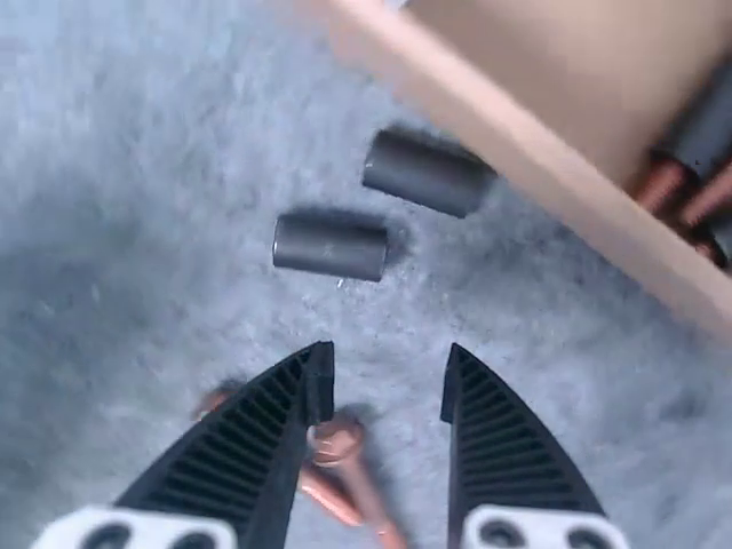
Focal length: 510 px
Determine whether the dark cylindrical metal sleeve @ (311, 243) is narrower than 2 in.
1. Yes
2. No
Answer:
1. Yes
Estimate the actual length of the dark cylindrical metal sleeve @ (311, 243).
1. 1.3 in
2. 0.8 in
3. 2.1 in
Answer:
1. 1.3 in
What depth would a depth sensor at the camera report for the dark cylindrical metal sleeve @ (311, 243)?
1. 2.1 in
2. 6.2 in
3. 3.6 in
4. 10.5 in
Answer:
2. 6.2 in
